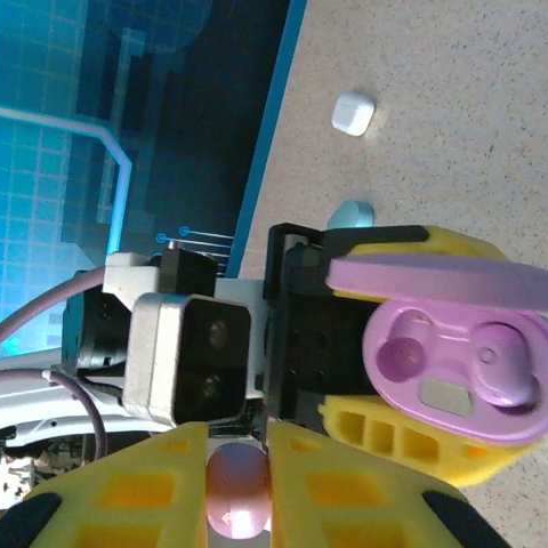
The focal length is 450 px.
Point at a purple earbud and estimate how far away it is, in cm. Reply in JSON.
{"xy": [502, 379], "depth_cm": 11.7}
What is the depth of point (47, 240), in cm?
72.2
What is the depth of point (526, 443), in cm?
11.7
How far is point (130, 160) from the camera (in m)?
0.724
